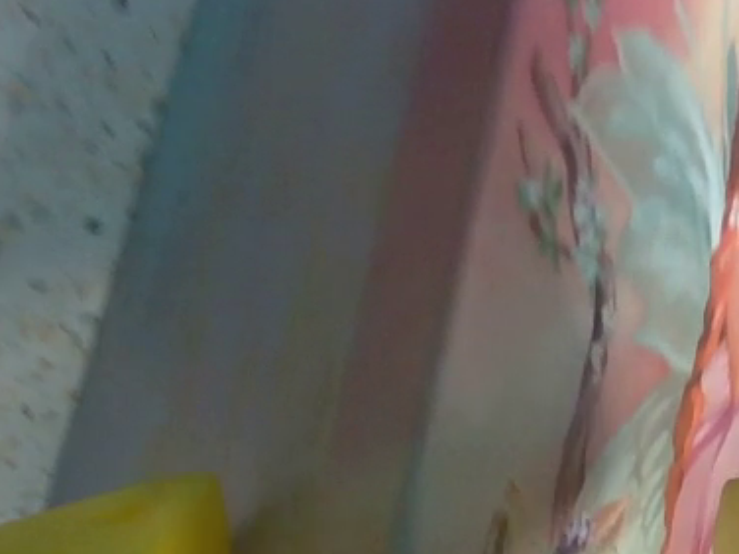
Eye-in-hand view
Q1. Determine the distance from point column 170, row 287 to point column 323, row 276. Use inches.
A1. 1.6

Q2. nearer the camera? point column 323, row 276 or point column 28, row 203
A2. point column 323, row 276

Q3. Between point column 645, row 325 and point column 170, row 287, which is nearer the lens?
A3. point column 645, row 325

Q4. How far back from the lens is point column 557, row 46, in inches?
A4. 3.5

Q5. Given 3 inches, is point column 264, row 291 nearer the camera than that?
A5. Nope

